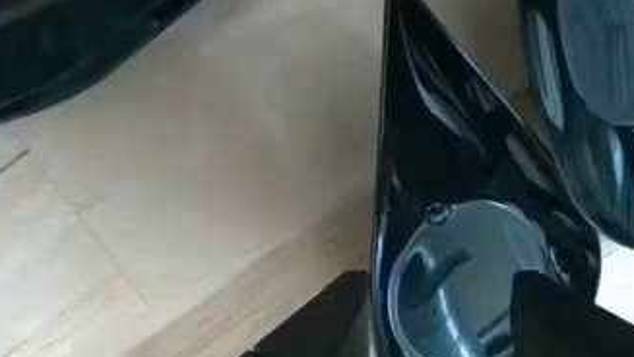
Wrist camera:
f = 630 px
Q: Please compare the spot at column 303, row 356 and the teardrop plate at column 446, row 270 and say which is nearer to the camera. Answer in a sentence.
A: When the spot at column 303, row 356 and the teardrop plate at column 446, row 270 are compared by distance to the camera, the closer is the spot at column 303, row 356.
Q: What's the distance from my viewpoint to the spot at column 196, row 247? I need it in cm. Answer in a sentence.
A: Along the camera's viewing axis, the spot at column 196, row 247 is 11.3 cm out.
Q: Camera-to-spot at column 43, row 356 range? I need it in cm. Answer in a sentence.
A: Seen from the camera, the spot at column 43, row 356 lies at a depth of 11.2 cm.
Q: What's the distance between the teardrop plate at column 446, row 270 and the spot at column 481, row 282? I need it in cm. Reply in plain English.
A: Straight-line distance, the teardrop plate at column 446, row 270 to the spot at column 481, row 282: 0.7 cm.
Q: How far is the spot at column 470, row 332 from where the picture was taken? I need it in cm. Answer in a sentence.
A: In camera coordinates, the spot at column 470, row 332 has a depth of 10.9 cm.
